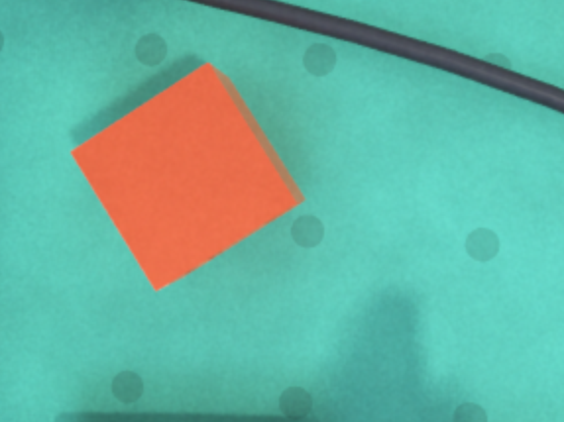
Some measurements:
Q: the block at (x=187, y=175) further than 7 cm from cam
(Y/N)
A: Y
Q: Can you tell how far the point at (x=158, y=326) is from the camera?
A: 18.0 cm
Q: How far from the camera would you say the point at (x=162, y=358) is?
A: 18.1 cm
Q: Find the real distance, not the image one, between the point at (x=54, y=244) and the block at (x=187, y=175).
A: 4.2 cm
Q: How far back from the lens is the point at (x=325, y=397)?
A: 17.8 cm
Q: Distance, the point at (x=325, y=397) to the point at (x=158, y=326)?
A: 3.5 cm
